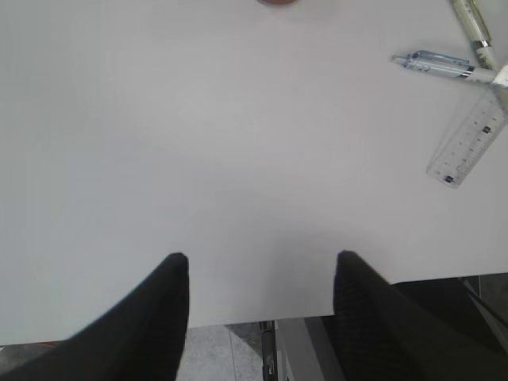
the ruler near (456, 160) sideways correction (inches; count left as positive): -6.7
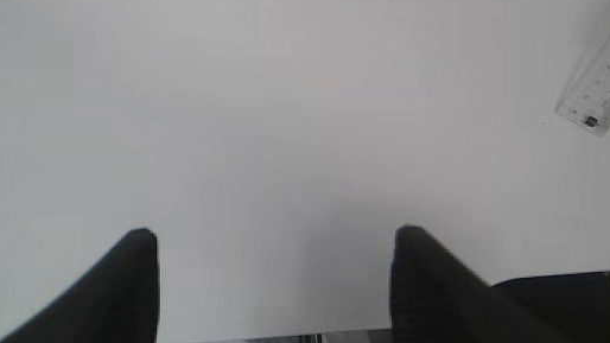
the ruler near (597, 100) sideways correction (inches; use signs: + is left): -7.3
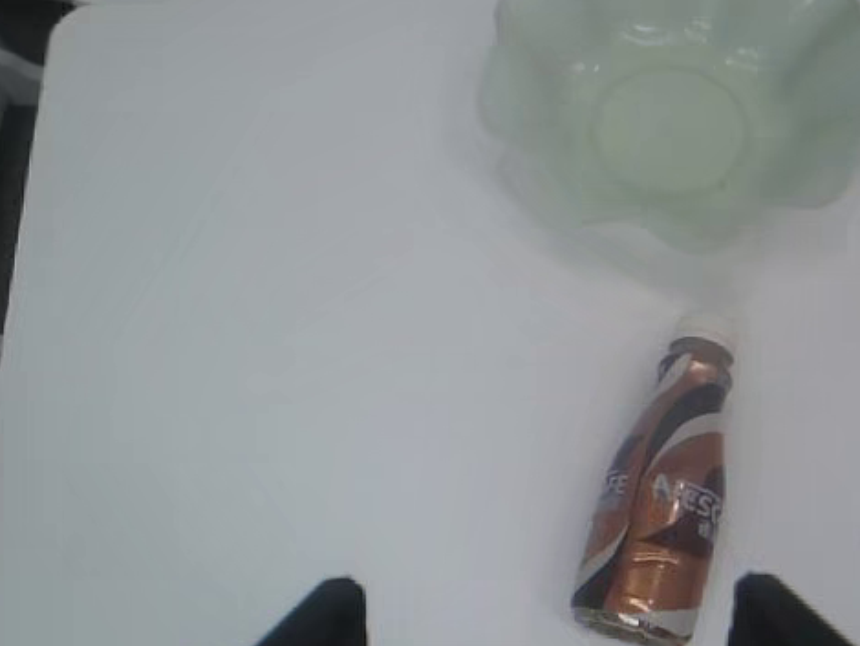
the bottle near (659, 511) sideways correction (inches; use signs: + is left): -2.1
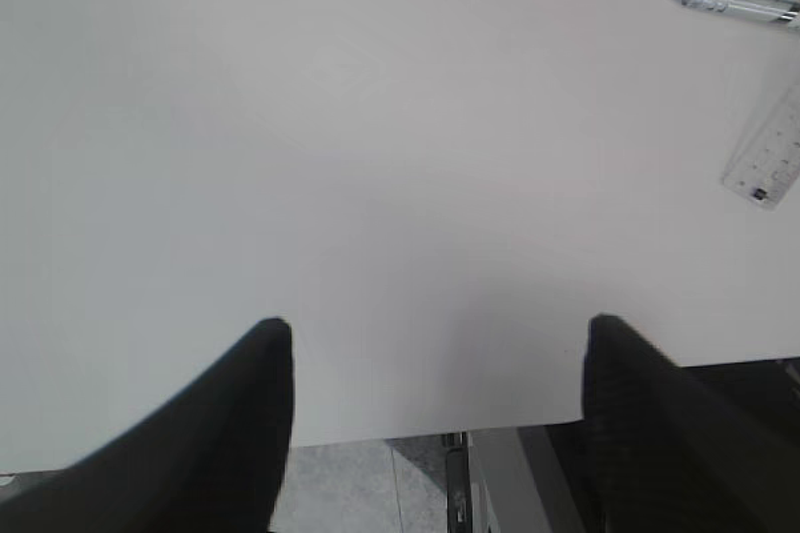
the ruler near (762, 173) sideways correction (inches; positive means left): -6.6
